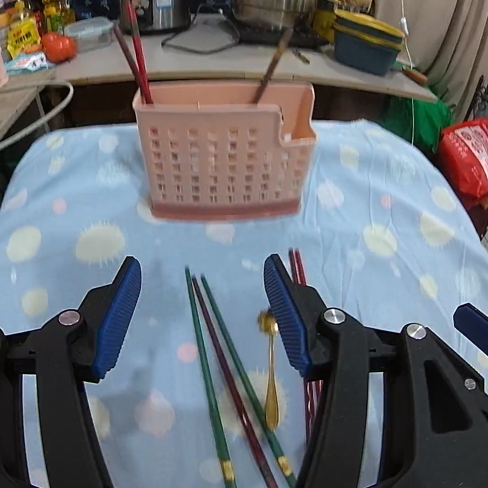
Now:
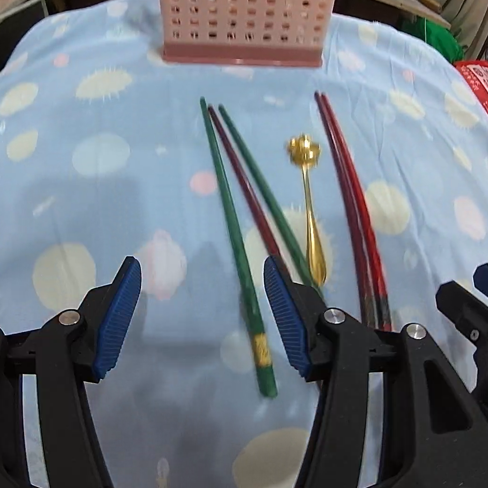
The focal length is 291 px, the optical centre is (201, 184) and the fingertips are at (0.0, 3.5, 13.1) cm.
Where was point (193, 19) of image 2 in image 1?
[177, 185]
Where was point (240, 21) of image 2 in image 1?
[221, 186]
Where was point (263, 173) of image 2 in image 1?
[235, 344]
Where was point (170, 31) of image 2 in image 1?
[157, 193]
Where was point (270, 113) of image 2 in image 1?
[246, 279]
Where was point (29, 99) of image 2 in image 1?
[34, 248]
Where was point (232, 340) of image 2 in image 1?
[207, 464]
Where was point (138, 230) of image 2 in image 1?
[138, 389]
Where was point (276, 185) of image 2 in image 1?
[245, 353]
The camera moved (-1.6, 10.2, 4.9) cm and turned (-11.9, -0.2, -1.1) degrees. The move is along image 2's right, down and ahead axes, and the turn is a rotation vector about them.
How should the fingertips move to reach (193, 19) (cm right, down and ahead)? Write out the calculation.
In image 1: (177, 185)
Lens distortion: too large to triangulate
Depth ≈ 26.2 cm
Right of the camera ≈ -0.8 cm
Down from the camera ≈ -16.9 cm
Offset = (right, down, depth) − fingertips = (-0.8, -16.9, 26.2) − (0.0, 3.5, 13.1) = (-0.8, -20.4, 13.1) cm
Between the fingers? no
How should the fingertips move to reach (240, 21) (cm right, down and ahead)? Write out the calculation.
In image 1: (221, 186)
Lens distortion: too large to triangulate
Depth ≈ 25.7 cm
Right of the camera ≈ 3.9 cm
Down from the camera ≈ -16.3 cm
Offset = (right, down, depth) − fingertips = (3.9, -16.3, 25.7) − (0.0, 3.5, 13.1) = (3.9, -19.8, 12.6) cm
Between the fingers? no
